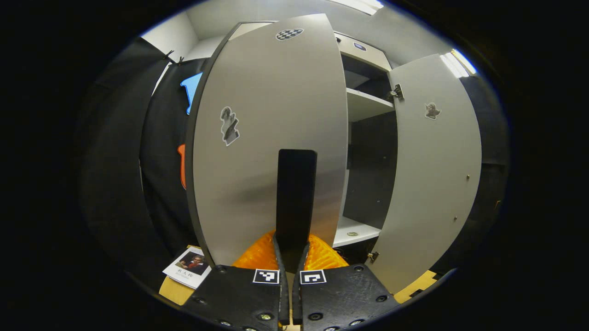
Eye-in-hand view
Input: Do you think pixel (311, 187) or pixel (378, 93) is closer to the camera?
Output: Pixel (311, 187)
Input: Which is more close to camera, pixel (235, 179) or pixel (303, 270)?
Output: Pixel (303, 270)
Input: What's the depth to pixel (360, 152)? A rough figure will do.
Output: Approx. 0.52 m
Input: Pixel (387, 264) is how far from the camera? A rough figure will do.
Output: Approx. 0.28 m
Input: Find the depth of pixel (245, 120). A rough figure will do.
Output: Approx. 0.20 m
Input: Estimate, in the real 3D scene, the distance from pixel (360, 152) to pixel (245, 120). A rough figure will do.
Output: Approx. 0.46 m
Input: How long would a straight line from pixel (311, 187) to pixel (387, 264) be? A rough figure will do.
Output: Approx. 0.45 m
